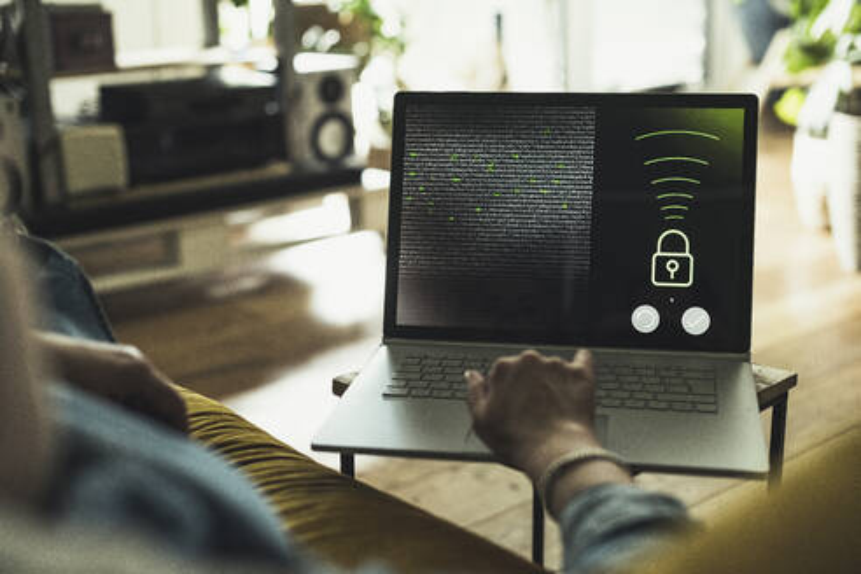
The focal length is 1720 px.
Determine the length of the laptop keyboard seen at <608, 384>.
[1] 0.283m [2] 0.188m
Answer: [1]
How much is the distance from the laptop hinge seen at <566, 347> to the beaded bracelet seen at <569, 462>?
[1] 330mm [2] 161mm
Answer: [1]
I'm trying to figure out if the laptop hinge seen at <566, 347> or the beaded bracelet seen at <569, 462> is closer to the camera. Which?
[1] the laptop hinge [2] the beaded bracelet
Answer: [2]
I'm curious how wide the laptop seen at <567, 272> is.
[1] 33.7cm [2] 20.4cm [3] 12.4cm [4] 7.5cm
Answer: [1]
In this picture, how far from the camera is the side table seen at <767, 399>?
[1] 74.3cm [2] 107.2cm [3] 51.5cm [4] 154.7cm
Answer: [4]
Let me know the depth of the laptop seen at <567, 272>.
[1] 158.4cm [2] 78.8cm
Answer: [1]
